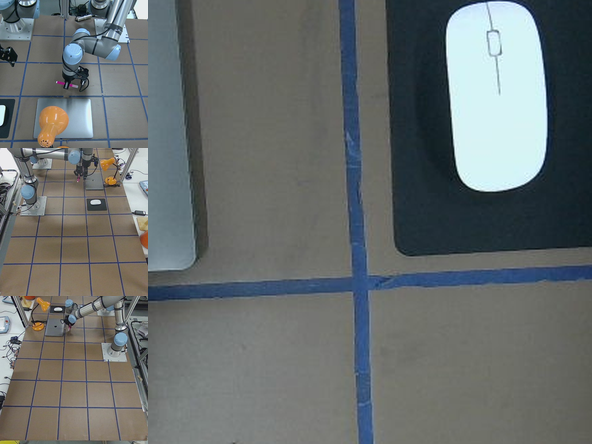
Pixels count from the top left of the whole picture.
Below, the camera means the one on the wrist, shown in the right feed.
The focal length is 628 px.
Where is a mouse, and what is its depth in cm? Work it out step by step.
Location: (496, 97)
Edge pixels: (449, 100), (544, 92)
Size in pixels = √((544 - 449)² + (100 - 92)²) = 95 px
Actual size ≈ 5.8 cm
Depth = focal length × actual size / size in pixels = 628 × 5.8 / 95 = 38.3 cm
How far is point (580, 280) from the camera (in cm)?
42.1
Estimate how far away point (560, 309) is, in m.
0.42
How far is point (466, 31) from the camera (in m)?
0.37
